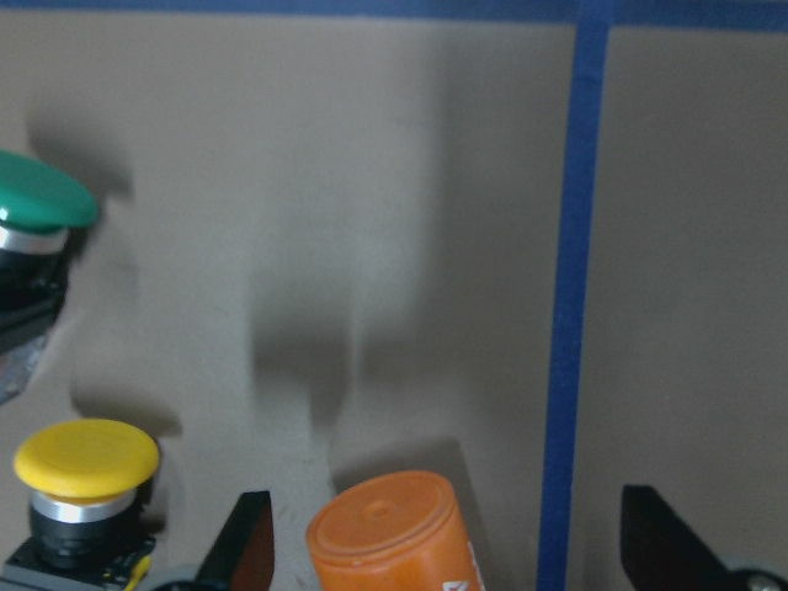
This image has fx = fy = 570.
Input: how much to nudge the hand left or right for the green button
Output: Left: 11 cm.
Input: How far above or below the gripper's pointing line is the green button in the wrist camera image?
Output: Up: 8 cm.
